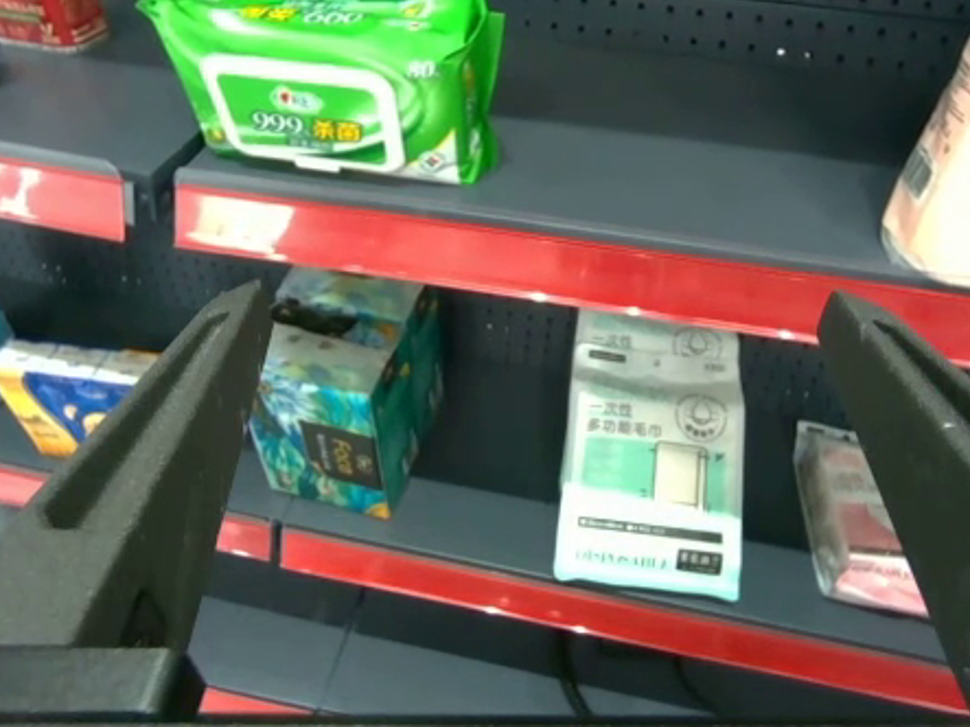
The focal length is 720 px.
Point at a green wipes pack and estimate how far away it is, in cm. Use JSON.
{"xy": [322, 82], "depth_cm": 38.3}
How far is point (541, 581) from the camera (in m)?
0.648
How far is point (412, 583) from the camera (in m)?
0.660
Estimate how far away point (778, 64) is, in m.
0.588
